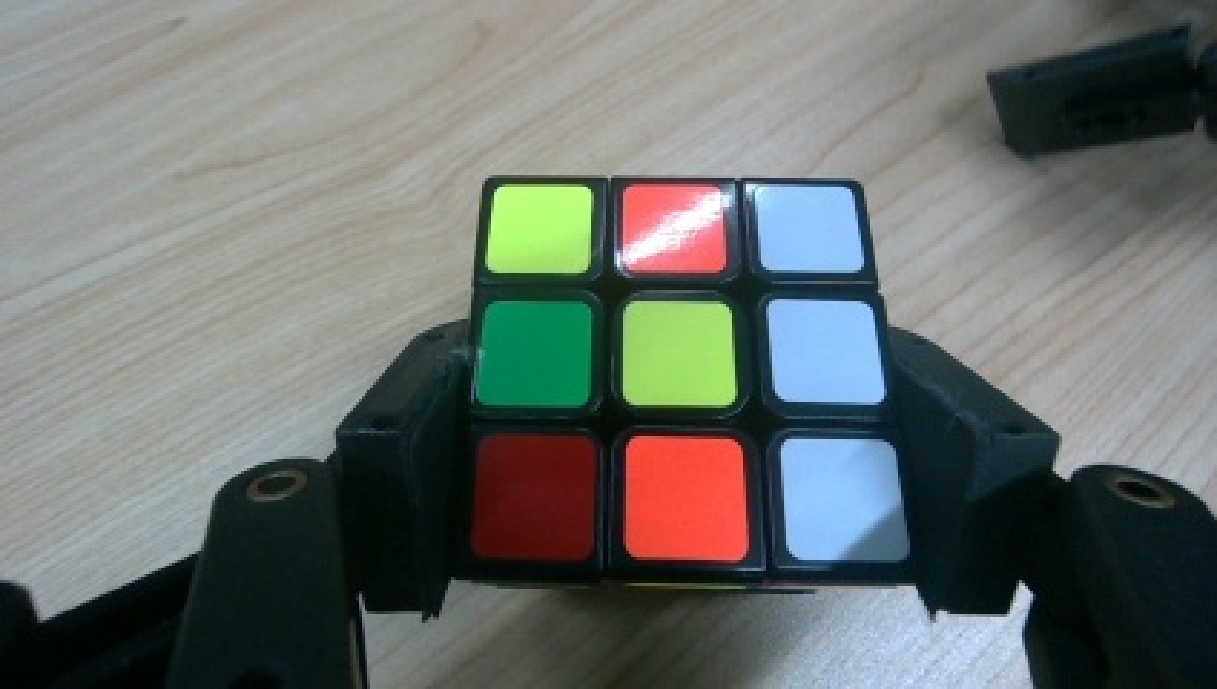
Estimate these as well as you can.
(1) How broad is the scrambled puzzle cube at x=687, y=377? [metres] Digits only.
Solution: 0.058
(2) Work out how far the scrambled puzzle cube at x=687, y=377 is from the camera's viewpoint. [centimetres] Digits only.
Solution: 8.7
